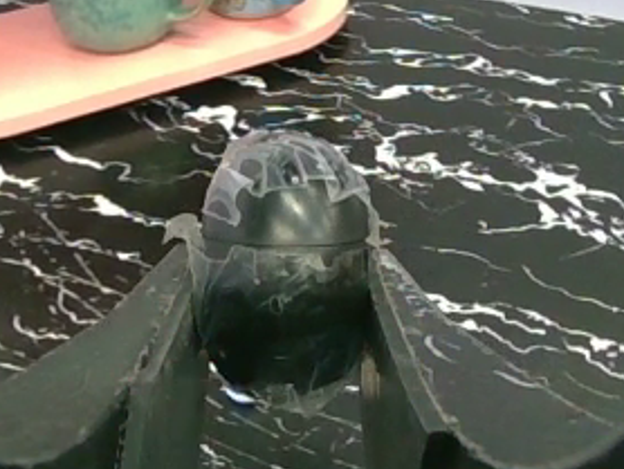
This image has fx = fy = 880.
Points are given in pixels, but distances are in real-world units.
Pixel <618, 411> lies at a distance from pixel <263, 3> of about 42.2 centimetres.
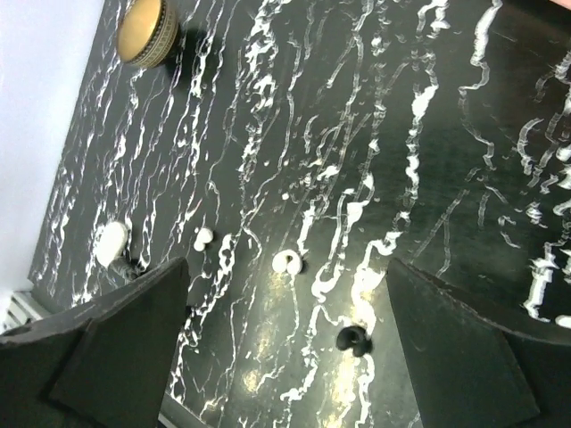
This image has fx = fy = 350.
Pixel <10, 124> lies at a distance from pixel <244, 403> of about 70.2 centimetres.
